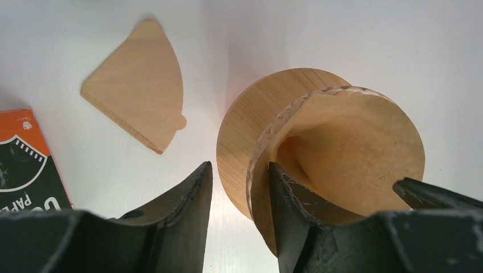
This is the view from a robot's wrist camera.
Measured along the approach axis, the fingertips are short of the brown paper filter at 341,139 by 0.7 in.
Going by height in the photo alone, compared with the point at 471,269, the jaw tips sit higher.
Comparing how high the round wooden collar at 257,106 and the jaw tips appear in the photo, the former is higher.
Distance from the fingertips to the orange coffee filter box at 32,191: 9.1 in.
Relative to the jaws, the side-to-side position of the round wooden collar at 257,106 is 0.4 in right.
